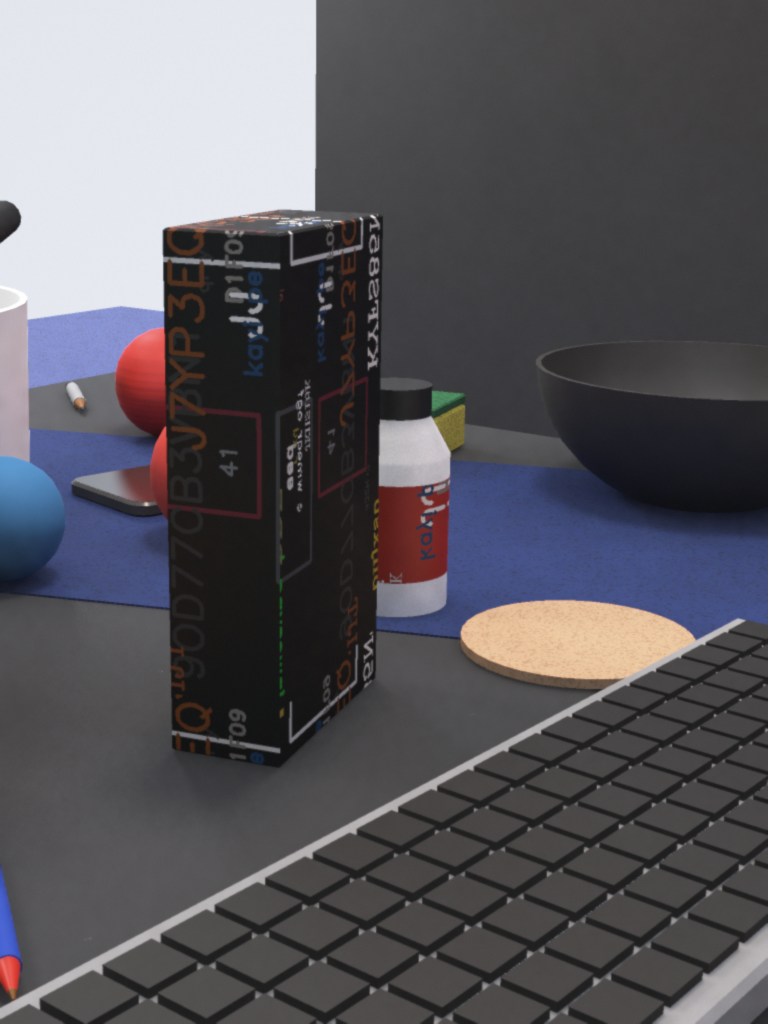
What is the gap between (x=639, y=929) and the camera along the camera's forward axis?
0.401 metres

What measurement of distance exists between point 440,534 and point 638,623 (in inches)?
3.63

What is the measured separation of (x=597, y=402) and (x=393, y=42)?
0.656 metres

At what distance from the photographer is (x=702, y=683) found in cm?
57.6

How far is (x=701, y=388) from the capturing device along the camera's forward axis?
974 mm

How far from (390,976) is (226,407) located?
0.200m

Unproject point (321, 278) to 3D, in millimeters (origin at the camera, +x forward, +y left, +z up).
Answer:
(523, 21, 77)

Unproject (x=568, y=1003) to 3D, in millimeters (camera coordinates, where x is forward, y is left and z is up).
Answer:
(373, -43, -115)

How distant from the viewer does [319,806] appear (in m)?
0.507

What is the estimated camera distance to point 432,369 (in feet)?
4.654

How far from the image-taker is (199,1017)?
0.361 m

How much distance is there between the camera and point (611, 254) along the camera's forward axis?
129.7cm

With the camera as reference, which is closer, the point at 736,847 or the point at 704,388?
the point at 736,847

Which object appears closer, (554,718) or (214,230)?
(214,230)

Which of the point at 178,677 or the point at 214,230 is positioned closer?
the point at 214,230

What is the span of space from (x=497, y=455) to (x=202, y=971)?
643 millimetres

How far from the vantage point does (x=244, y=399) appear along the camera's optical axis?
506 mm

